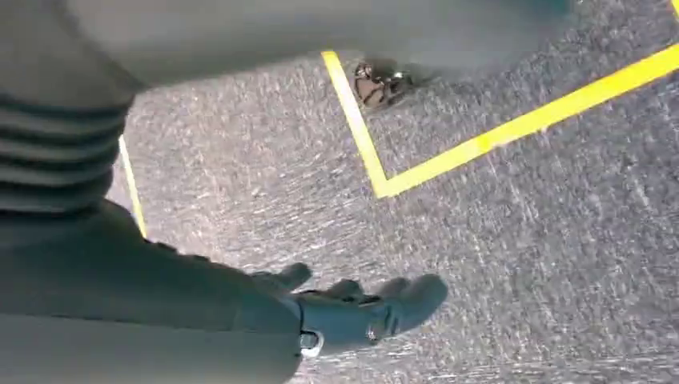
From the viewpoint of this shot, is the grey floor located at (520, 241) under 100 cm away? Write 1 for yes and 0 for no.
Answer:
1
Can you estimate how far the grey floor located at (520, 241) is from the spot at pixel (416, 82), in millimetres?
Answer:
246 mm
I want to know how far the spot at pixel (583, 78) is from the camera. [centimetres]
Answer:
36.7 cm
